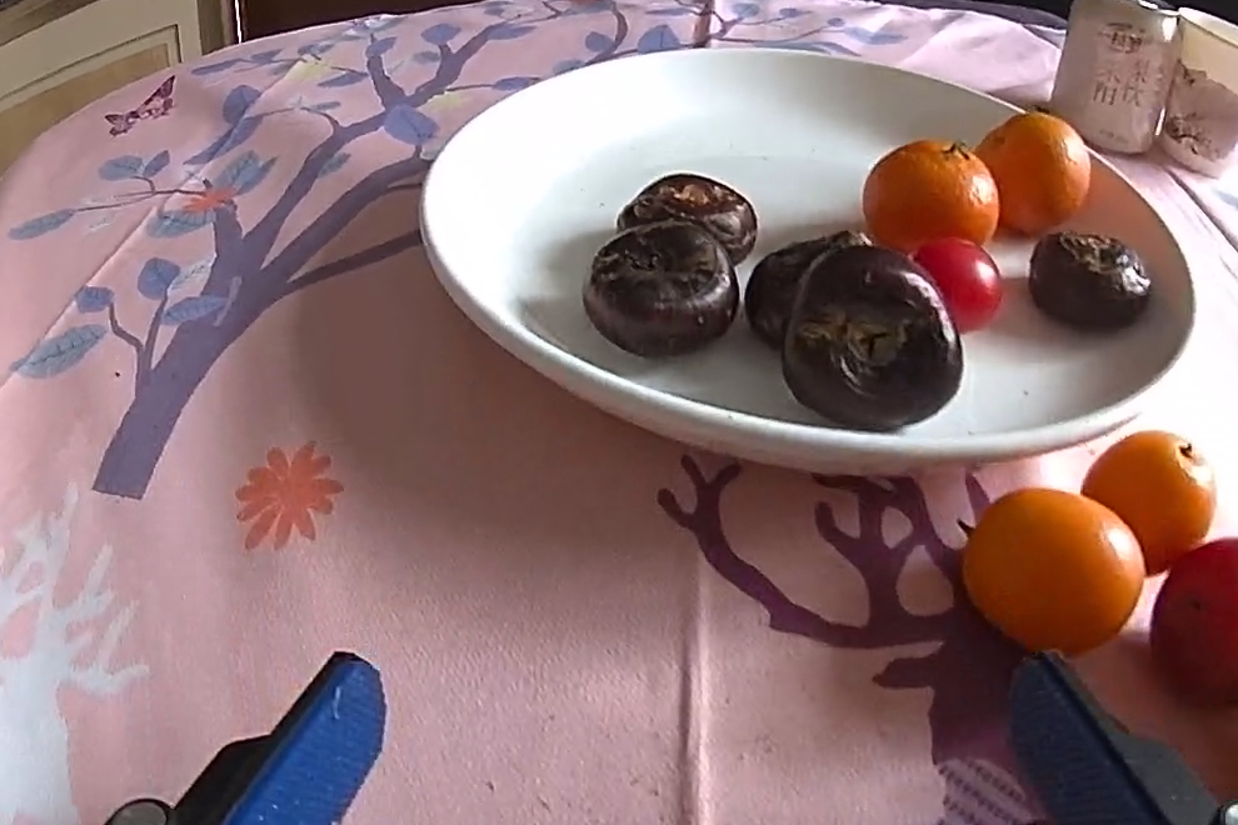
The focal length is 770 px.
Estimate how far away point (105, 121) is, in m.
0.379
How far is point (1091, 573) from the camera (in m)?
0.141
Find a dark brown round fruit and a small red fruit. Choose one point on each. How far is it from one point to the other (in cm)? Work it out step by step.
Dark brown round fruit: at (659, 293), depth ≈ 19.3 cm
Small red fruit: at (1229, 620), depth ≈ 13.2 cm
Difference across the image ≈ 14.4 cm
Depth difference = 19.3 - 13.2 = 6.1 cm
Straight-line distance = √(difference across the image² + depth difference²) = √(14.4² + 6.1²) = 15.6 cm
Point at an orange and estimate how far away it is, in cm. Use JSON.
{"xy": [1049, 564], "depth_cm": 14.4}
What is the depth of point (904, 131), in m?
0.314
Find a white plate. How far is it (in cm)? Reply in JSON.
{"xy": [520, 203], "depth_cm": 25.3}
